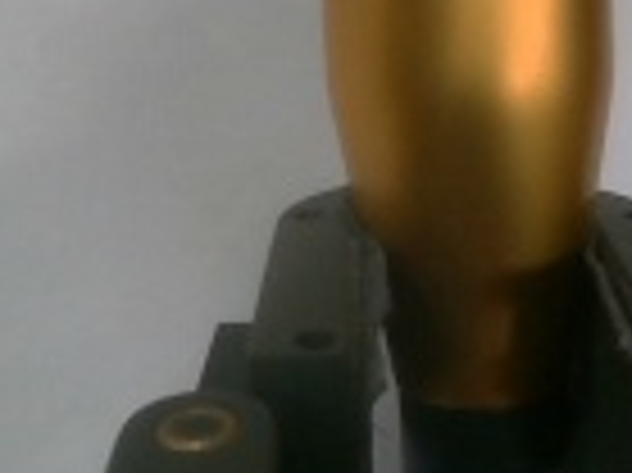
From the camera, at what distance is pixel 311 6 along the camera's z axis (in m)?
0.150

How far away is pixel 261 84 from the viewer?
147 millimetres

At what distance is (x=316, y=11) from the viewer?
0.150m

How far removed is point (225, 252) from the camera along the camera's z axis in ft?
0.463

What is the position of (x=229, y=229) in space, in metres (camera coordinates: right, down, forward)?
(-0.012, -0.001, 0.142)

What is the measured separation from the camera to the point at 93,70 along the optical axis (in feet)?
0.472

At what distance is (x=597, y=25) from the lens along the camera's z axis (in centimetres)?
7.7

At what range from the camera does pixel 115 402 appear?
13.6cm

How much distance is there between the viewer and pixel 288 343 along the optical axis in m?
0.068

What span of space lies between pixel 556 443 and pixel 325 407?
2.7 centimetres

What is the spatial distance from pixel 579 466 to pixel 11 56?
0.329 ft

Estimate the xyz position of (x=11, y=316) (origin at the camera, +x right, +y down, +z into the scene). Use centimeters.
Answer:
(-4.1, 1.1, 13.6)

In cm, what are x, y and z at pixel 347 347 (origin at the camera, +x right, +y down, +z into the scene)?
(0.2, 0.8, 6.8)

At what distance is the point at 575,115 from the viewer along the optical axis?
7.7 centimetres

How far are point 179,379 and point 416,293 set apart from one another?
6.4cm
